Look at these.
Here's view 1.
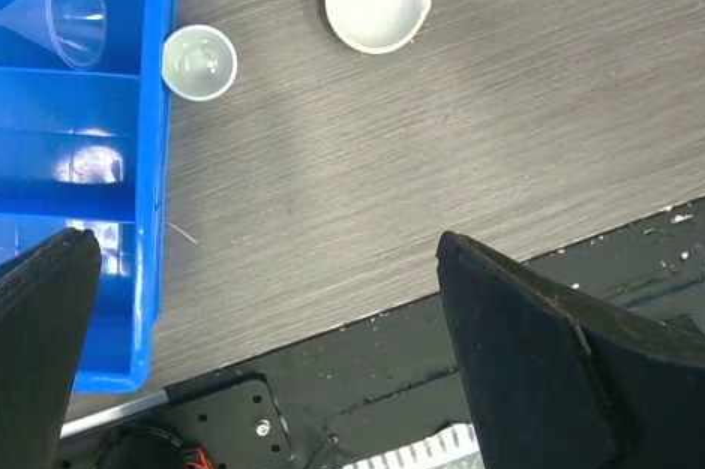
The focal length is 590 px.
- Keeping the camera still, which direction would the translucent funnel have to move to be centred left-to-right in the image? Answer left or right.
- right
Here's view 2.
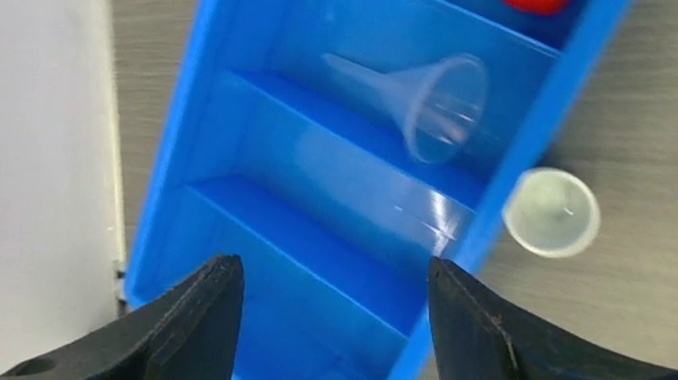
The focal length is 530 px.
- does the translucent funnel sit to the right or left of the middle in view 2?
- right
